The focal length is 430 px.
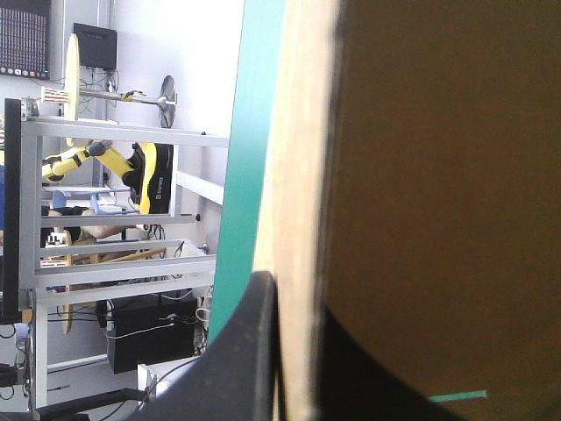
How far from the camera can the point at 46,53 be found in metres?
3.567

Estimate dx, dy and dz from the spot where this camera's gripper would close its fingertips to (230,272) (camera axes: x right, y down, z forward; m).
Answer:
(-0.054, 0.063, 0.372)

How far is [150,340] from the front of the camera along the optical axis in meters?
2.257

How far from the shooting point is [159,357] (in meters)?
2.301

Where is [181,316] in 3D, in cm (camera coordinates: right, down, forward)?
(-50.4, 67.0, 229.0)

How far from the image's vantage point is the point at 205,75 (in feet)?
7.144

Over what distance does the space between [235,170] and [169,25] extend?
2.400 meters

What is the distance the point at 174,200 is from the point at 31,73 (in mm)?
2222

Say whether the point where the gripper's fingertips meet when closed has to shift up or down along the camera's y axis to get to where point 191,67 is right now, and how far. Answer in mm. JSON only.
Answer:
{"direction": "up", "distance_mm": 680}

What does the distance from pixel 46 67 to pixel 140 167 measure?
1.947 metres

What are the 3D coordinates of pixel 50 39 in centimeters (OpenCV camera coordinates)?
(-184.2, -121.6, 356.7)

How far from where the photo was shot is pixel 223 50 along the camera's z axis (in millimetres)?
2023

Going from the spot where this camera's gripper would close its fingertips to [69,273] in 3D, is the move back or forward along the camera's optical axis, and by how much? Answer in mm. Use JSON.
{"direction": "forward", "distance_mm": 1150}

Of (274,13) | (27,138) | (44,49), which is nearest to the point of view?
(274,13)

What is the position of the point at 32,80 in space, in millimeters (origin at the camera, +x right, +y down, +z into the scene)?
(-1989, -889, 3575)

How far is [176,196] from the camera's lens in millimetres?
2218

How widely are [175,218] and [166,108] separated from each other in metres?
0.797

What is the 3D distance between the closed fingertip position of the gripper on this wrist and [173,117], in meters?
2.548

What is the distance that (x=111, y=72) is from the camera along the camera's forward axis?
12.285ft

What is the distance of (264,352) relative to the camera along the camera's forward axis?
0.078 m

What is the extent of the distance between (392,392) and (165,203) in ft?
7.434

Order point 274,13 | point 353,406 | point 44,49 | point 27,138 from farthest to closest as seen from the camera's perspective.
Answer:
point 44,49
point 27,138
point 274,13
point 353,406

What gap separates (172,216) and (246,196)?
1.777m

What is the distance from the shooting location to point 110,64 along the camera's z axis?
147.01 inches

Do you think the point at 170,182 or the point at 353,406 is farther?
the point at 170,182
